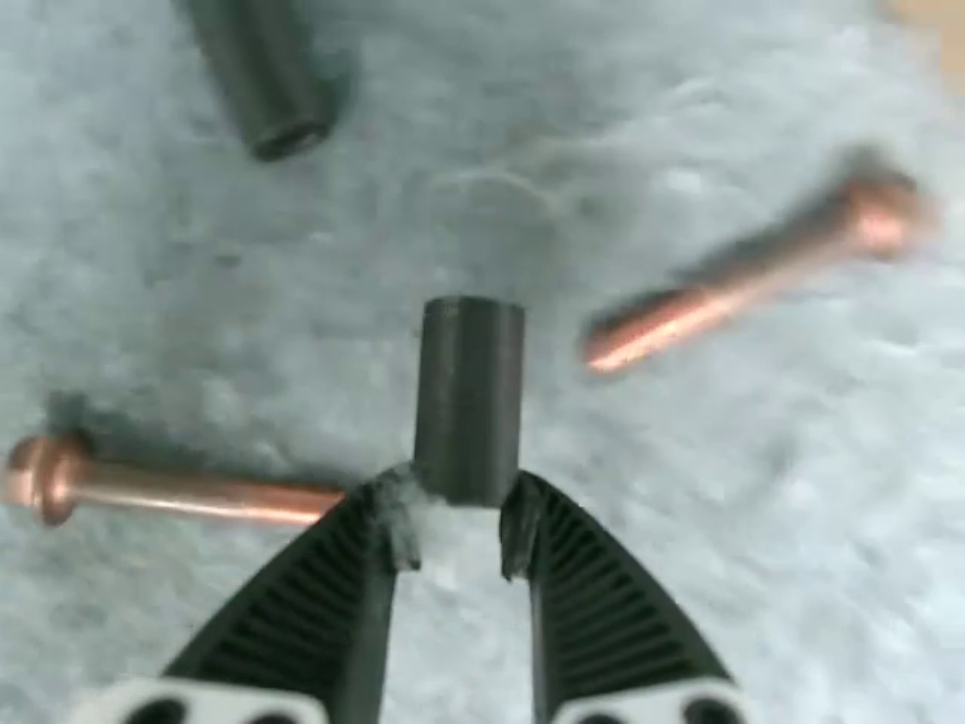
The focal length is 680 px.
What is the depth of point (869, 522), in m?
0.16
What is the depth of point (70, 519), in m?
0.14
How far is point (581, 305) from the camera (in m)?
0.15
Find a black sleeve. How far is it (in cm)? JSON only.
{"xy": [468, 395], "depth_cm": 11.2}
